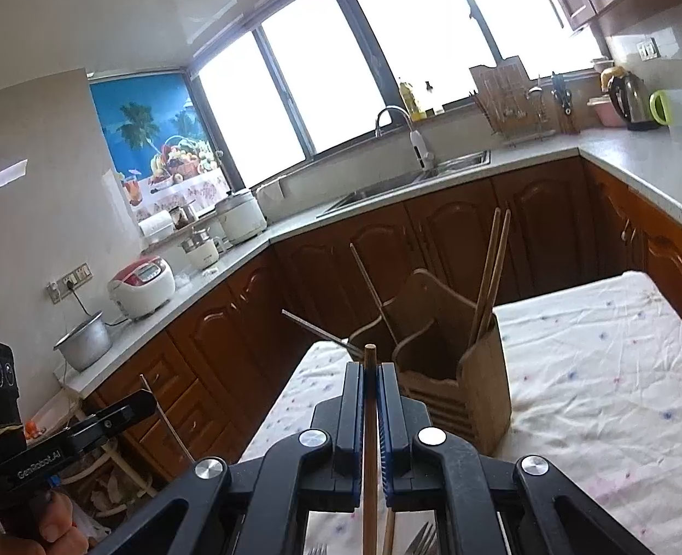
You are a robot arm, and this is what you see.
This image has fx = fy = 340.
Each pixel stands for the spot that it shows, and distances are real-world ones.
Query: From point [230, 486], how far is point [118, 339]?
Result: 139.3 cm
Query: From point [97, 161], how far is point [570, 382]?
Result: 207.5 cm
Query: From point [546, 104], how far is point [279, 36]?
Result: 172.8 cm
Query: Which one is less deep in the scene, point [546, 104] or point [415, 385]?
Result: point [415, 385]
